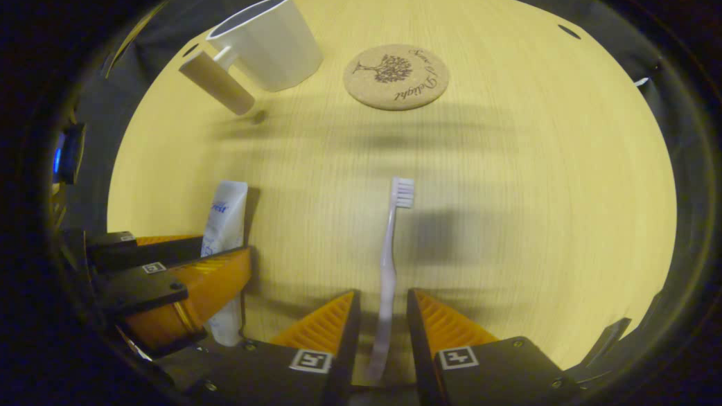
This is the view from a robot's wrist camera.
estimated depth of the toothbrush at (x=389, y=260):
0.14 m
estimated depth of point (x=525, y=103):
0.14 m
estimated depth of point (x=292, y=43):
0.13 m
